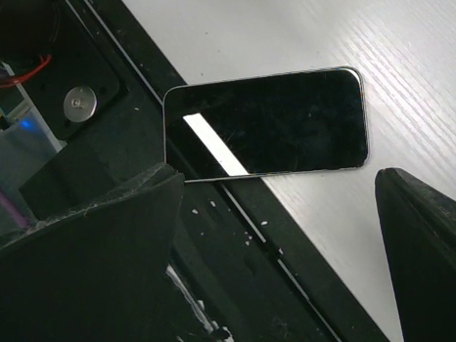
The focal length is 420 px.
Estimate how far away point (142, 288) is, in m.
0.108
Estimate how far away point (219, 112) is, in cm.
31.0
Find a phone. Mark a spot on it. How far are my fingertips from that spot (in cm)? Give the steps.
Where the fingertips would meet: at (277, 175), depth ≈ 14.9 cm
Phone: at (265, 125), depth ≈ 30.1 cm
Ahead = object depth − fingertip depth = 30.1 − 14.9 = 15.2 cm
Right of the fingertips ≈ -1.1 cm
Down from the fingertips ≈ -1.7 cm
Distance = √(ahead² + right² + down²) = √(15.2² + (-1.1)² + (-1.7)²) = 15.3 cm
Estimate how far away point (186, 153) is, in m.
0.313
